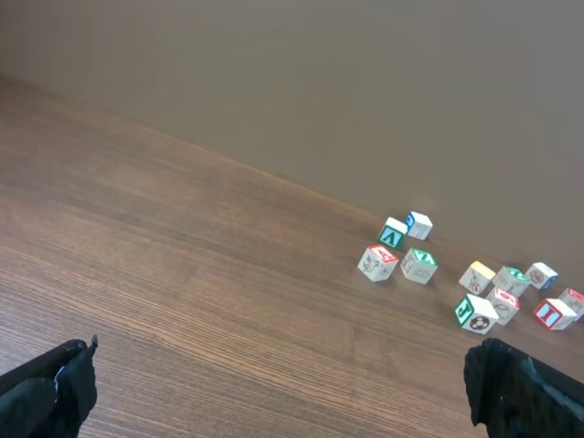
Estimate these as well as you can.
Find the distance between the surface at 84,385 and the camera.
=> Roughly 9.1 centimeters
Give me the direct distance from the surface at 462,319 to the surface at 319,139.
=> Roughly 31.0 centimeters
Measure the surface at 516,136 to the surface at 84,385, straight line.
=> Roughly 61.3 centimeters
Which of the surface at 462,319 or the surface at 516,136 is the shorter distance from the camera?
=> The surface at 462,319
